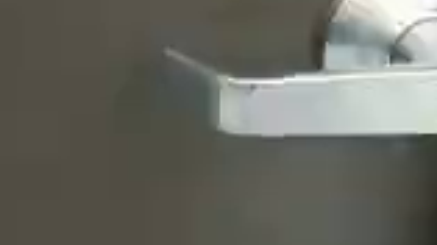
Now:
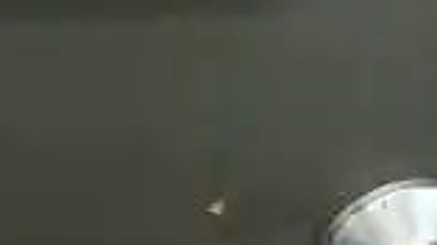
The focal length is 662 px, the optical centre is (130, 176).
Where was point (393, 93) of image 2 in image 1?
out of view
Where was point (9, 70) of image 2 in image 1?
out of view
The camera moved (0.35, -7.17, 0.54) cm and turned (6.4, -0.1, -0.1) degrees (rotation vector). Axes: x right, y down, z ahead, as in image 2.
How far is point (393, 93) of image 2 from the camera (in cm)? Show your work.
In image 1: out of view, so can't triangulate
Depth by eye ≈ 27.9 cm
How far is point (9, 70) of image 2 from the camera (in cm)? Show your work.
In image 1: out of view, so can't triangulate
Depth by eye ≈ 26.1 cm
